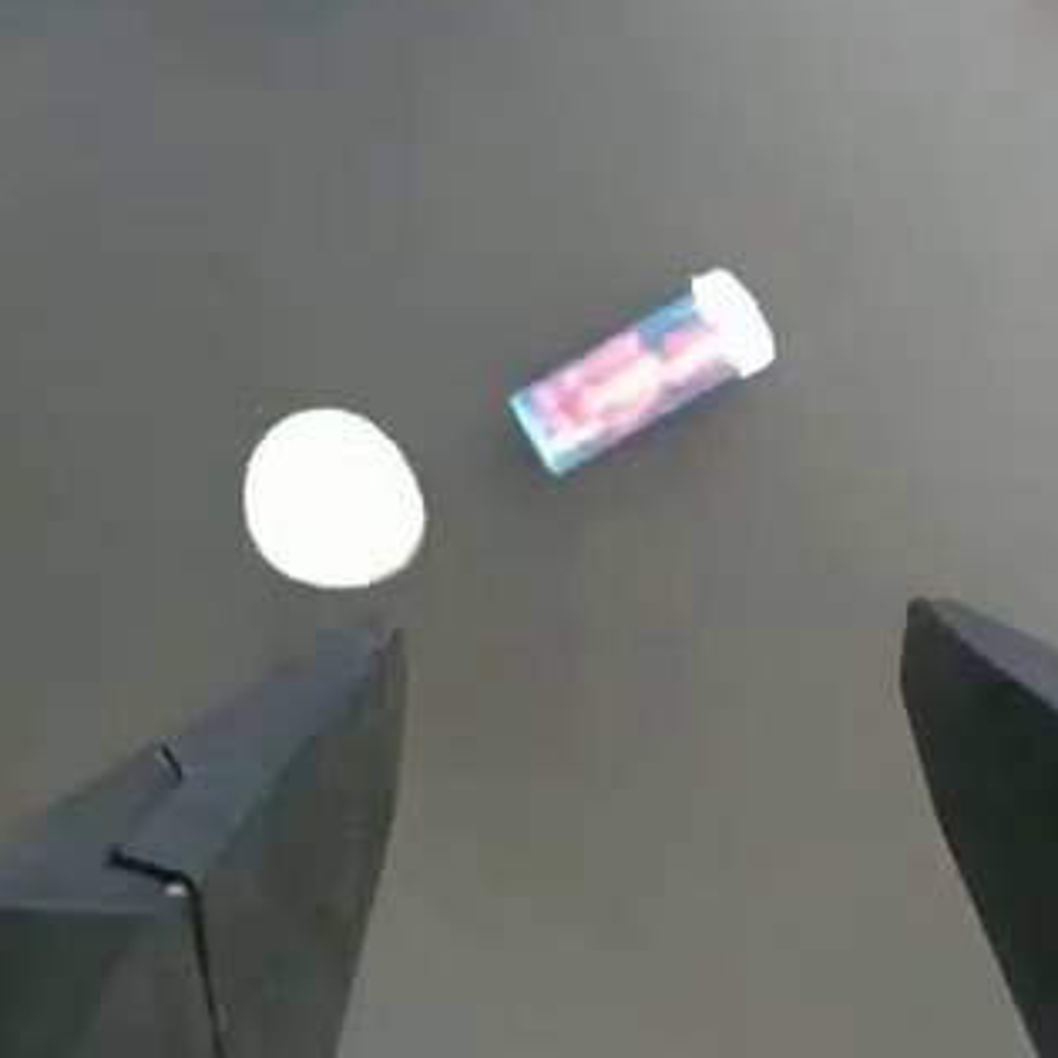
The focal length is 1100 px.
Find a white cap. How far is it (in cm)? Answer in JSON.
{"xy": [730, 310], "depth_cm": 26.6}
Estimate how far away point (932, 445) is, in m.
0.289
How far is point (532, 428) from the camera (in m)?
0.264
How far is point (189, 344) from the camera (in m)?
0.278
